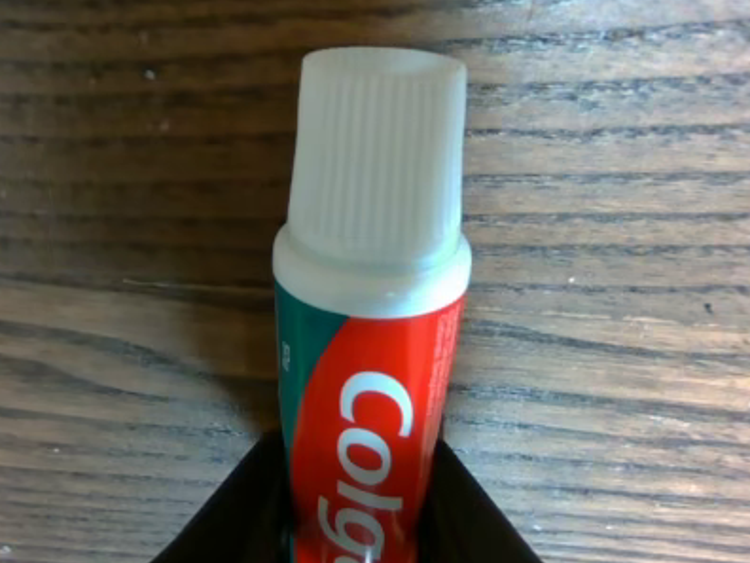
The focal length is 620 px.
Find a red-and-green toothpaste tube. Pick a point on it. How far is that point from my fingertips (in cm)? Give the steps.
Where the fingertips would meet: at (349, 463), depth ≈ 9.5 cm
Red-and-green toothpaste tube: at (374, 258), depth ≈ 6.2 cm
Ahead = object depth − fingertip depth = 6.2 − 9.5 = -3.3 cm
Right of the fingertips ≈ 0.3 cm
Down from the fingertips ≈ -3.2 cm
Distance = √(ahead² + right² + down²) = √((-3.3)² + 0.3² + (-3.2)²) = 4.6 cm
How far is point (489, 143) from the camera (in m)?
0.08
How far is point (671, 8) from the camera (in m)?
0.07
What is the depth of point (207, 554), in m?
0.06
